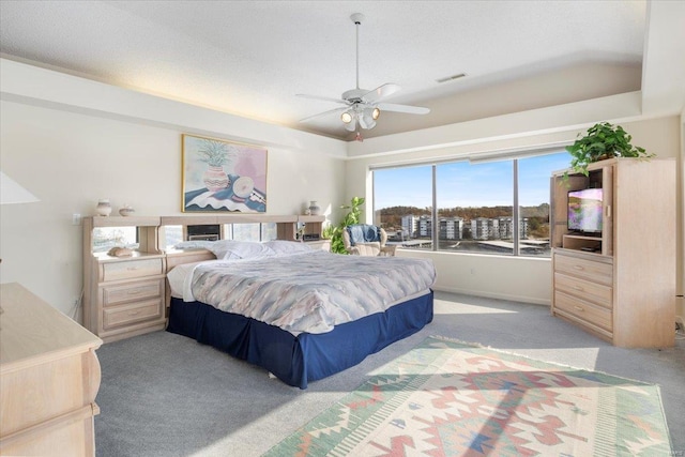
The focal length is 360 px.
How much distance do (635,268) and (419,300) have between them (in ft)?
6.89

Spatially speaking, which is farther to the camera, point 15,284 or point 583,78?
point 583,78

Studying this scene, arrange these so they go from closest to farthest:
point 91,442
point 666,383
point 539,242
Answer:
1. point 91,442
2. point 666,383
3. point 539,242

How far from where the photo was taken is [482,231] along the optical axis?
607 cm

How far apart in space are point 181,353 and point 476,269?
4.44m

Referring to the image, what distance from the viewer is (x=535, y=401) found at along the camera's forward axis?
244 cm

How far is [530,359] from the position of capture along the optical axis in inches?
125

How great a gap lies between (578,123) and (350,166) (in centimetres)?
398

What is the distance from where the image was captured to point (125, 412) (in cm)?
236

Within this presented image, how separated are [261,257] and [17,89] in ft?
9.32

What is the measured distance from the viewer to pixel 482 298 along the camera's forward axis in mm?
5652

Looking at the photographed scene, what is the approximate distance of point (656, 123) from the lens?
4.38 metres

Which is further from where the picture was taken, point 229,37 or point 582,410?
point 229,37

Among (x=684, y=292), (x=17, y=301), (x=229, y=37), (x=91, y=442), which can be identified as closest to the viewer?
(x=91, y=442)

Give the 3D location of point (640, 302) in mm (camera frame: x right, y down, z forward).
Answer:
(2870, 711, 3502)

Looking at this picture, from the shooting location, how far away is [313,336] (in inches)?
107

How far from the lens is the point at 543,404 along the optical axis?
242cm

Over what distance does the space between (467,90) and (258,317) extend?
15.0 ft

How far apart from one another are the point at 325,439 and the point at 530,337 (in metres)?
2.66

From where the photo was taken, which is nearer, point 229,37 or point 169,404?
point 169,404

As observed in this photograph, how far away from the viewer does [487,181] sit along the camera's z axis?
19.6 feet

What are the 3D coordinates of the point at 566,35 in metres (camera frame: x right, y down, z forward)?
(2.28, -1.96, 3.70)

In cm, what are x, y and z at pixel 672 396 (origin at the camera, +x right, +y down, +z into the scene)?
(228, 116, 252)
